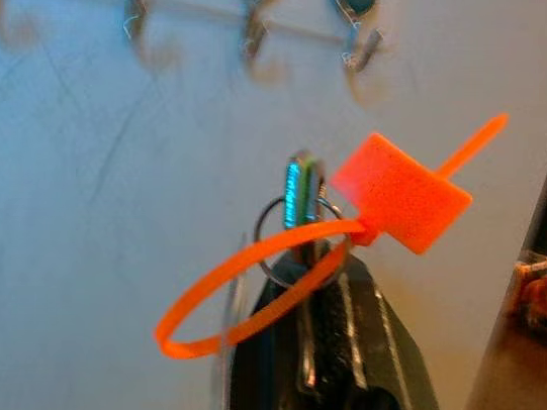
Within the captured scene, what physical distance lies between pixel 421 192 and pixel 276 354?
1.70 inches

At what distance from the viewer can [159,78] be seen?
0.187m

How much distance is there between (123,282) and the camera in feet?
0.628

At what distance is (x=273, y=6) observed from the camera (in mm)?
198

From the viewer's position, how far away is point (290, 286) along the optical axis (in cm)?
7.9

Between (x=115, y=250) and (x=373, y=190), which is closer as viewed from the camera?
(x=373, y=190)

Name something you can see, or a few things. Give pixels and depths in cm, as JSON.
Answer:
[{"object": "orange tag", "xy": [402, 192], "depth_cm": 8.5}, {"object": "silver key", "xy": [300, 196], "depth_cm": 8.8}]

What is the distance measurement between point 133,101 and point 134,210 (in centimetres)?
5.0

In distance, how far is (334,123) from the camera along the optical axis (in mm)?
223

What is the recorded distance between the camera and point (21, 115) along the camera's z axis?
0.169m

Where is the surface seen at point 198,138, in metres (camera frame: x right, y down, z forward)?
(-0.036, -0.032, 0.199)

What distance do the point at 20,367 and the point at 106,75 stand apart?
0.135 metres

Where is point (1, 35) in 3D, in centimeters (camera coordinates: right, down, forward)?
(-10.7, -6.7, 16.0)

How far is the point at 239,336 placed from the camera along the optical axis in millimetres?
75

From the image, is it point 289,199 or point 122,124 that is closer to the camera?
point 289,199

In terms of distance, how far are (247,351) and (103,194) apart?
0.138 meters

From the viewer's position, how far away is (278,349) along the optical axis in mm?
71

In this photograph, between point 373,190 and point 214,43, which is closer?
point 373,190
